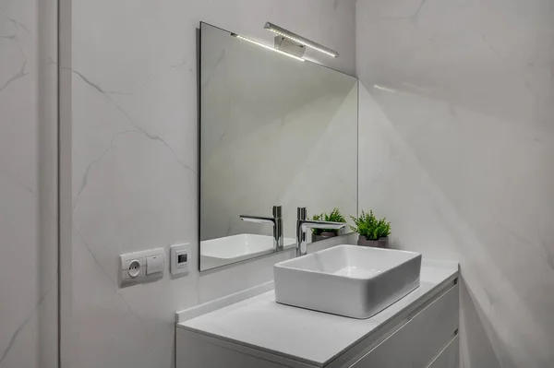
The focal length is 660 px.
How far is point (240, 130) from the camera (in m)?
2.074
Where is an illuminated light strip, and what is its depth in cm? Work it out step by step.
Pixel: (300, 40)
Endpoints: (265, 25), (338, 56)
Size in pixels = √((338 - 265)² + (56 - 25)²) = 79 px
Real size ≈ 25.6 cm
Distance from the camera = focal length · real size / size in pixels = 660 · 25.6 / 79 = 213.9 cm
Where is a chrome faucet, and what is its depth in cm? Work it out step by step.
Pixel: (309, 225)
Endpoints: (296, 237), (343, 222)
Size in pixels = √((343 - 296)² + (237 - 222)²) = 49 px
Real size ≈ 16.9 cm
Distance from the camera = focal length · real size / size in pixels = 660 · 16.9 / 49 = 227.6 cm
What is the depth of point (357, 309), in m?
1.867
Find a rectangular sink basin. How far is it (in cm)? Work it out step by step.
Pixel: (347, 280)
Endpoints: (275, 286), (419, 271)
Size in pixels = √((419 - 275)² + (286 - 271)²) = 145 px
Real size ≈ 43.5 cm
Distance from the camera = focal length · real size / size in pixels = 660 · 43.5 / 145 = 198.0 cm
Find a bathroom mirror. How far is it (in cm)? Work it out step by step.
Pixel: (270, 145)
Endpoints: (258, 255), (262, 25)
Size in pixels = √((262 - 258)² + (255 - 25)²) = 230 px
Real size ≈ 76.3 cm
Distance from the camera = focal length · real size / size in pixels = 660 · 76.3 / 230 = 218.9 cm
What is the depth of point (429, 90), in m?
2.477
